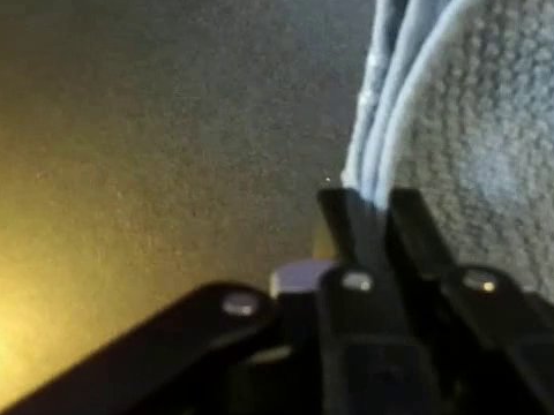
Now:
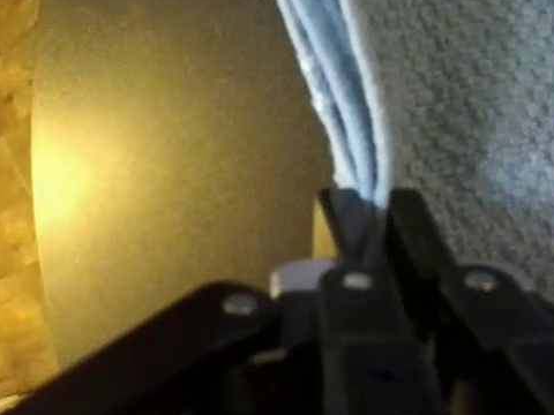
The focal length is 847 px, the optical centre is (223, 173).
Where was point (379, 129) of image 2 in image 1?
moved
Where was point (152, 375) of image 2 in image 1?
on the gripper
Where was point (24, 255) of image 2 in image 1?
out of view
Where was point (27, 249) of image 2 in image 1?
out of view
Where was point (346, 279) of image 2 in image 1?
on the gripper
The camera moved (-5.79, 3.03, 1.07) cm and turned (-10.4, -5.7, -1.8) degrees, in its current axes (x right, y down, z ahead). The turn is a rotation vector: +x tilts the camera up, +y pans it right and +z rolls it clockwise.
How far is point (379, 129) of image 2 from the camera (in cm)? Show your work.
Same point in image 1: it moved, so can't triangulate
Depth ~ 17.2 cm
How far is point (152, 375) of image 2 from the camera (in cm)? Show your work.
Same point in image 1: it moves with the camera, so can't triangulate
Depth ~ 10.4 cm
